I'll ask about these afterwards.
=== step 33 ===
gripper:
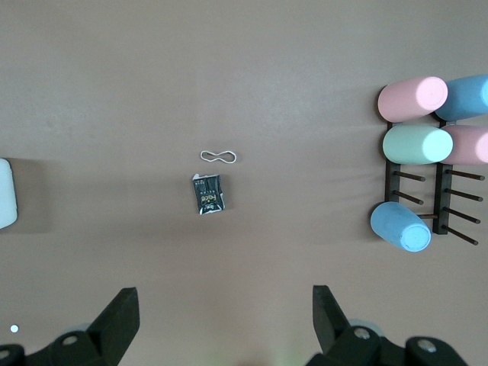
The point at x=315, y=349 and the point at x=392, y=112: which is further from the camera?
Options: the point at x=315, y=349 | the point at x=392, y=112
the point at x=315, y=349
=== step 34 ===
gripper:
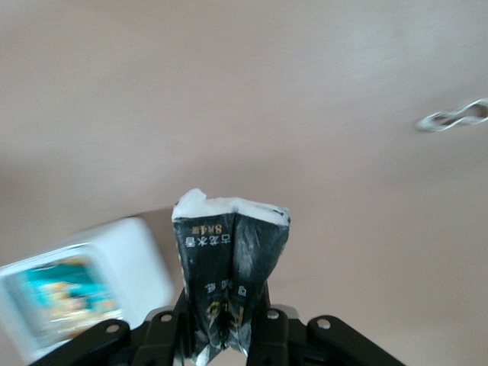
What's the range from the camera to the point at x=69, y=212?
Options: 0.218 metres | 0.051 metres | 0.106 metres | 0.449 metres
0.449 metres
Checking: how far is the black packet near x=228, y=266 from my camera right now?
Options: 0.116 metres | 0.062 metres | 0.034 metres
0.116 metres
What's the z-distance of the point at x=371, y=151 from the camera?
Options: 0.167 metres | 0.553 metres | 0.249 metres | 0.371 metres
0.371 metres
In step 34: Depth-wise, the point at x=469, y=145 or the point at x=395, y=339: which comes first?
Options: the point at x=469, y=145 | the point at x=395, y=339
the point at x=469, y=145
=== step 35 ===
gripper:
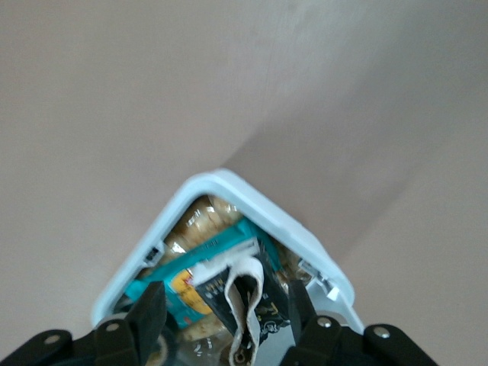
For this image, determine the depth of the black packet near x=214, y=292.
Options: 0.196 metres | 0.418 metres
0.196 metres
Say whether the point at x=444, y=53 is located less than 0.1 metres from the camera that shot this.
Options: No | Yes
No
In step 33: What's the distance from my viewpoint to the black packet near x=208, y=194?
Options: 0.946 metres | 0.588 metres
0.588 metres
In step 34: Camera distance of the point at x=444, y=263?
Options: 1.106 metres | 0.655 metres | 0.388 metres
0.388 metres
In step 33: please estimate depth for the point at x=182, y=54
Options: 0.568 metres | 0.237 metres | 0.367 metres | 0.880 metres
0.568 metres
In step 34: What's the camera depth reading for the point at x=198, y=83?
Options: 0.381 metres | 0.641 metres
0.381 metres
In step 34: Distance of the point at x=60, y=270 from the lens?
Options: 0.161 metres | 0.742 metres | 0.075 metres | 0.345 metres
0.345 metres
